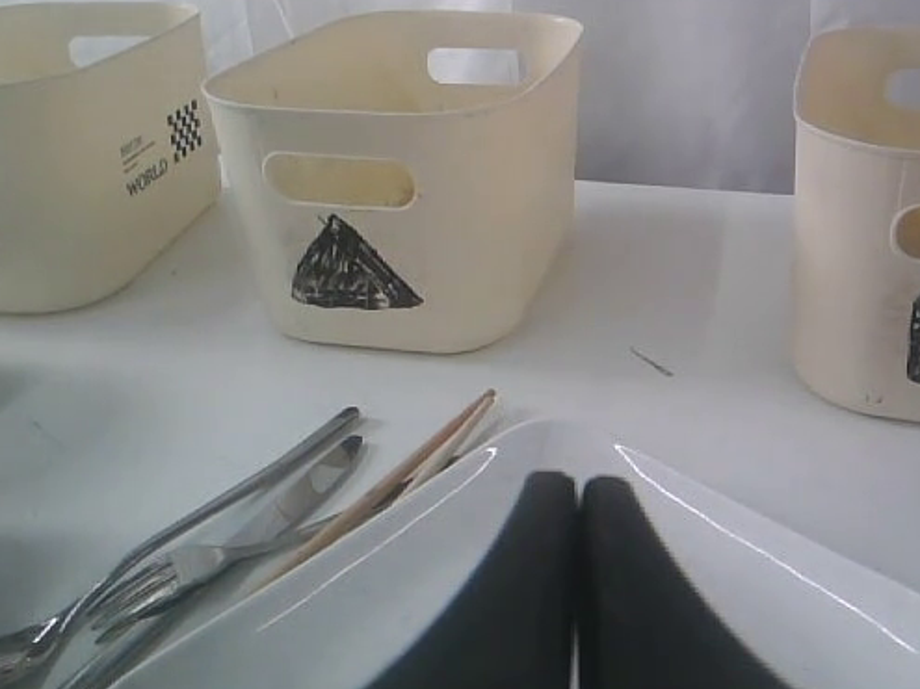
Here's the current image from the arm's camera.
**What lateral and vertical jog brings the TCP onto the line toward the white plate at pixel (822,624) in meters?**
Right: 0.092 meters; down: 0.157 meters.

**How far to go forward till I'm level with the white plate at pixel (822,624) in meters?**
About 0.173 meters.

